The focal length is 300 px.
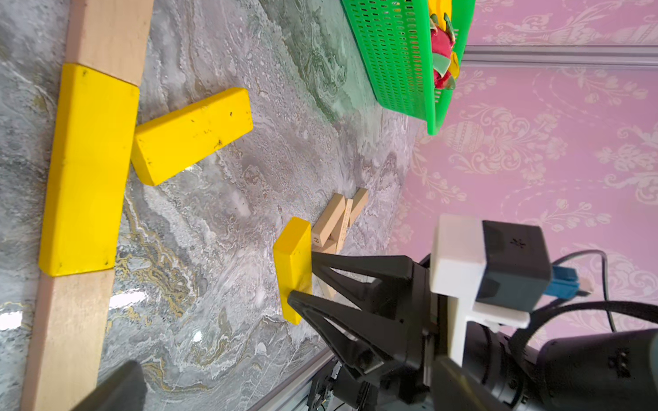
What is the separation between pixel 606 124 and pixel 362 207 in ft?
2.107

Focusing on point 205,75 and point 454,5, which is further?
point 454,5

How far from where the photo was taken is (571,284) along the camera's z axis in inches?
6.05

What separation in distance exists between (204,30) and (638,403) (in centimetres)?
29.3

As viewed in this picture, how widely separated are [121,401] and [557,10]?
2.943ft

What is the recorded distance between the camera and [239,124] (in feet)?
0.682

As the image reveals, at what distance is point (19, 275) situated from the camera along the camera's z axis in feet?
0.391

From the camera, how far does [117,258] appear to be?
0.161 meters

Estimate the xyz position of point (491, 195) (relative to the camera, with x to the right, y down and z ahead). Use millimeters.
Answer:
(415, -24, 843)

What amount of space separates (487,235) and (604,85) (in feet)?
2.796

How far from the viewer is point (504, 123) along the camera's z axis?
32.94 inches

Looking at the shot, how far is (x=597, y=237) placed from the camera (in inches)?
30.22

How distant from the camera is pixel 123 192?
142 mm

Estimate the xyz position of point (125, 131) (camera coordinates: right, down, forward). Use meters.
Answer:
(-0.103, -0.035, 0.137)

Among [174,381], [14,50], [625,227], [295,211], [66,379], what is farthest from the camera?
[625,227]

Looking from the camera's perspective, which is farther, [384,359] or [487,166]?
[487,166]

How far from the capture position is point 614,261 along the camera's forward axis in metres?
0.754

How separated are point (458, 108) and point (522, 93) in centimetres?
14.3

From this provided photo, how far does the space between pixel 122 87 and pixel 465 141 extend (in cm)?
87.3

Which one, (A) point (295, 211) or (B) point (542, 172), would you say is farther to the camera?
(B) point (542, 172)

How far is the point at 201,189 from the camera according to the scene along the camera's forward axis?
208 mm

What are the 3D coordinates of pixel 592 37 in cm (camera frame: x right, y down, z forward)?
(54.5, -33.2, 70.8)

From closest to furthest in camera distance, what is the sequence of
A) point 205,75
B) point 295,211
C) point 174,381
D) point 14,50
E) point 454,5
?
point 14,50 < point 205,75 < point 174,381 < point 295,211 < point 454,5
